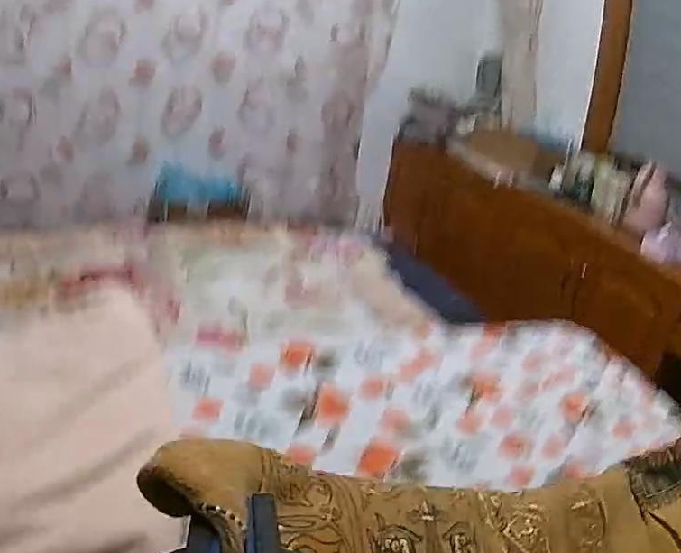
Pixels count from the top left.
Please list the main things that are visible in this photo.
Bed, patterned curtain, wooden cabinet, fabrics, assorted clutter
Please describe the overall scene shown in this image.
The image shows a blurry view of a bedroom, with a bed covered in patterned fabric and a light curtain with a printed design behind it. A brown wooden cabinet with assorted items on top stands along the right side. A mustard-gold patterned fabric lies in the foreground.
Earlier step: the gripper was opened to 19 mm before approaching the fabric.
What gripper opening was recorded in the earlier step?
The gripper was opened to 19 mm.
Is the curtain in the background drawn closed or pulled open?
Drawn closed
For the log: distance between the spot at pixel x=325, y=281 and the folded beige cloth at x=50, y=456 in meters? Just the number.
1.14
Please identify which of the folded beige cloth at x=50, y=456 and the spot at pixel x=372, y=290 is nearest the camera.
folded beige cloth at x=50, y=456
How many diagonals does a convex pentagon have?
A convex pentagon has five diagonals.
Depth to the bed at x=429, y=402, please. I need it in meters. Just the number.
0.46
